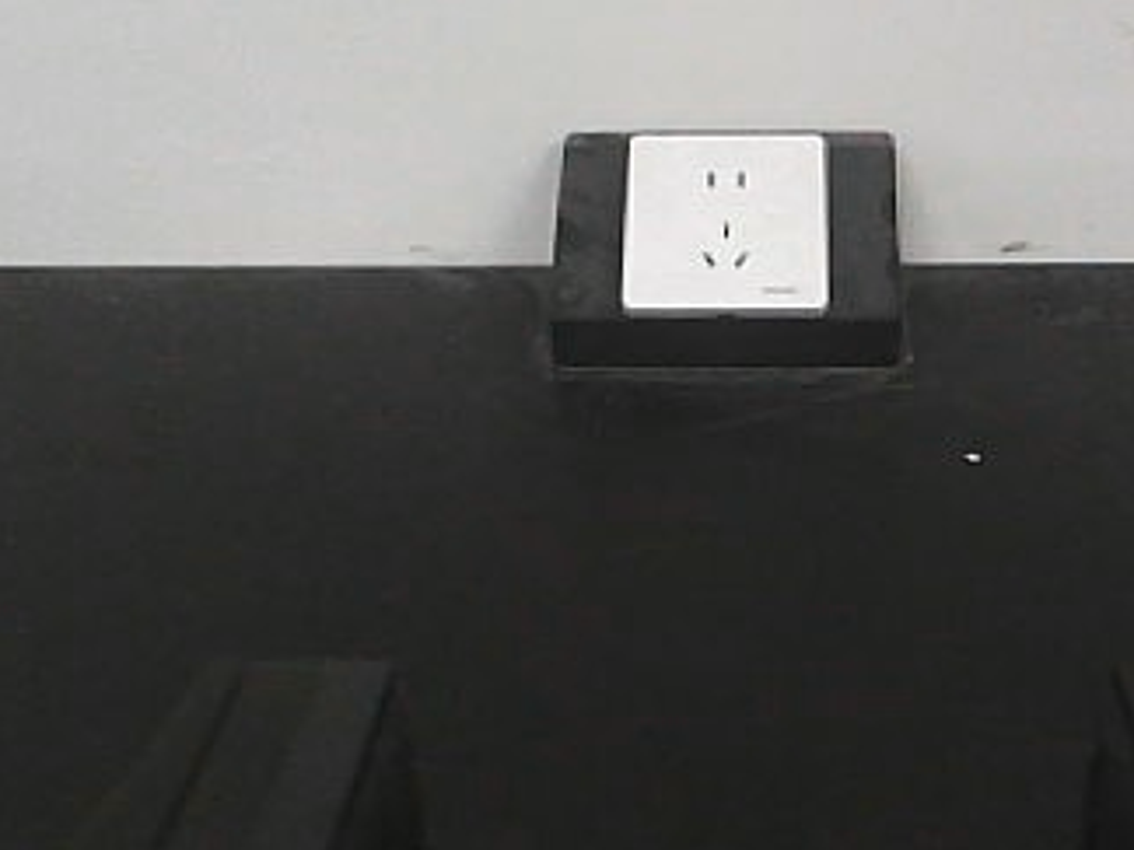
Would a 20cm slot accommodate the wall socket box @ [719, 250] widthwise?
yep
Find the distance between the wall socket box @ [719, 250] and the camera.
about 72.6cm
